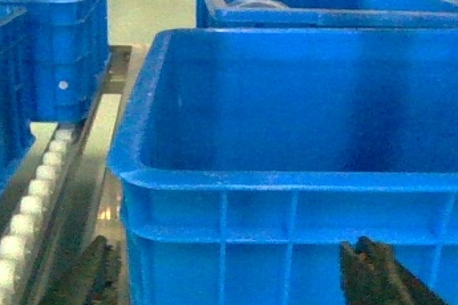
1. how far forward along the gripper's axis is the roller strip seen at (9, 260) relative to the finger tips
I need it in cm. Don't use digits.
Twenty-six centimetres.
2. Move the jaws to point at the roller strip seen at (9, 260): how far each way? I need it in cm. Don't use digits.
Left: fifteen centimetres, down: twenty-four centimetres.
